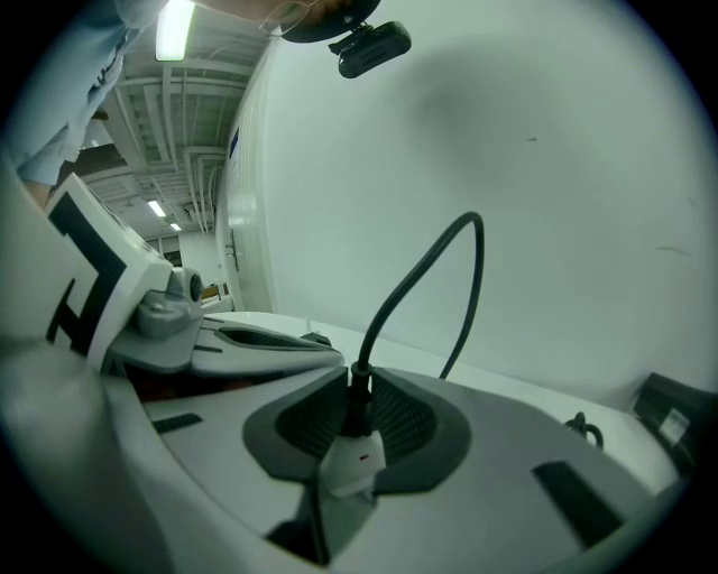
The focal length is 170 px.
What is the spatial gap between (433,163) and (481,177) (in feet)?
0.24

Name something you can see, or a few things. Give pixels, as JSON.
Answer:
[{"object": "white strip", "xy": [355, 464]}]

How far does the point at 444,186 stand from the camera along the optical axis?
0.21 m

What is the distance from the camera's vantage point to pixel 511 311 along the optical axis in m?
0.18

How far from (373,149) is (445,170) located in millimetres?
141

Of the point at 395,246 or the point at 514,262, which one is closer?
the point at 514,262

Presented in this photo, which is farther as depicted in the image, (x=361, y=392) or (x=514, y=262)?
(x=514, y=262)

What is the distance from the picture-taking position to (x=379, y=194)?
0.28 meters

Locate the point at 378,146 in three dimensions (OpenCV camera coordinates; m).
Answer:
(0.033, -0.243, 0.250)

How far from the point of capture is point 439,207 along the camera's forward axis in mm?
221

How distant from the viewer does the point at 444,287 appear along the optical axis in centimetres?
23.6

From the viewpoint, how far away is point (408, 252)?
27.0 cm

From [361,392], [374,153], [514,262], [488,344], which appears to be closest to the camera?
[361,392]

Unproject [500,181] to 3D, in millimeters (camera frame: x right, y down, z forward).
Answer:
(177, -129, 156)

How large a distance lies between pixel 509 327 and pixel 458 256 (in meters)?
0.13

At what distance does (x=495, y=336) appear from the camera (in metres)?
0.20

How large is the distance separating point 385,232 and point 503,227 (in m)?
0.18

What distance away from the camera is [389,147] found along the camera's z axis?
0.783 feet
